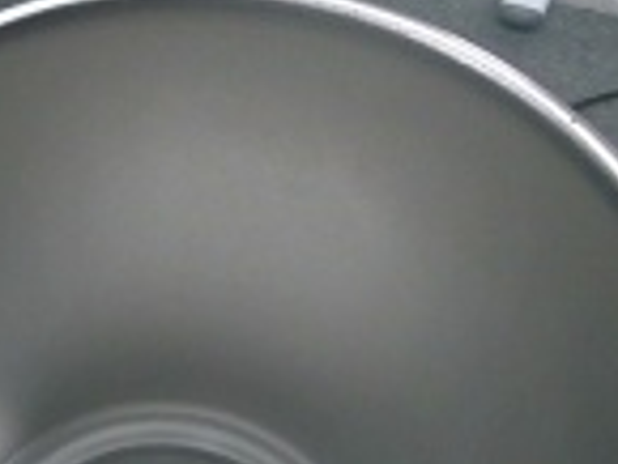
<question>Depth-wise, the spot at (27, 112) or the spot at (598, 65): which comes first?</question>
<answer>The spot at (27, 112)</answer>
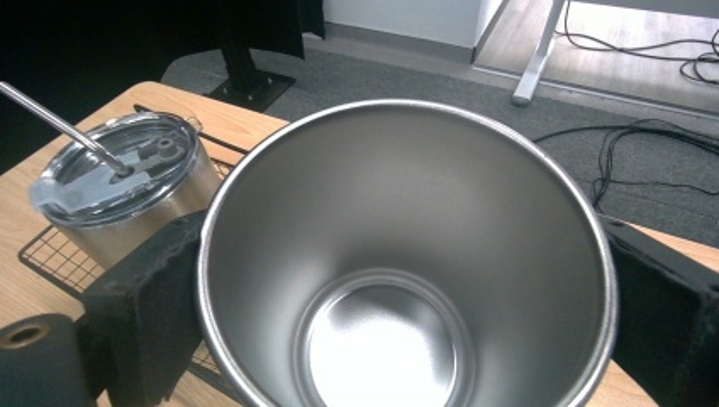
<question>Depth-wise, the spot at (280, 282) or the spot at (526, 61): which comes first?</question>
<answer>The spot at (280, 282)</answer>
